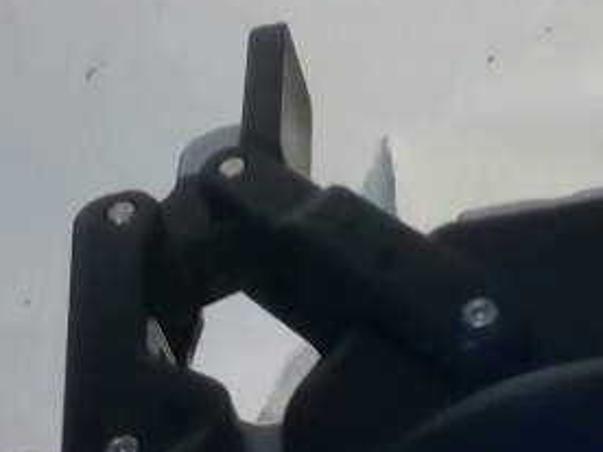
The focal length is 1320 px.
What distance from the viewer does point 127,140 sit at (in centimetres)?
70.3

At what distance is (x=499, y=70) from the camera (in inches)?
26.54

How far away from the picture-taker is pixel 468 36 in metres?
0.660

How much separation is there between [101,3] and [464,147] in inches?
8.06

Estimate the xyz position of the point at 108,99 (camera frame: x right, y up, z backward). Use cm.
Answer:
(-9.9, 6.5, -68.5)

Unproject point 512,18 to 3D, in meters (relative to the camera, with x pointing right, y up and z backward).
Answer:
(0.105, 0.103, -0.653)

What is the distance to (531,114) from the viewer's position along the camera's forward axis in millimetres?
693

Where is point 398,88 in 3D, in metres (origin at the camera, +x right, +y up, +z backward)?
(0.050, 0.071, -0.681)

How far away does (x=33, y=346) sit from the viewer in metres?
0.806

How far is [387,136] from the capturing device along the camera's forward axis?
27.64 inches

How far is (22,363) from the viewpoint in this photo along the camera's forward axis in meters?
0.816

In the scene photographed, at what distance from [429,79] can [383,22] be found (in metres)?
0.043

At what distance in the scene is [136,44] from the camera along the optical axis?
2.174 ft

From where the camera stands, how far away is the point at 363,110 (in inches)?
27.18

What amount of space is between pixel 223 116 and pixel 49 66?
91 millimetres
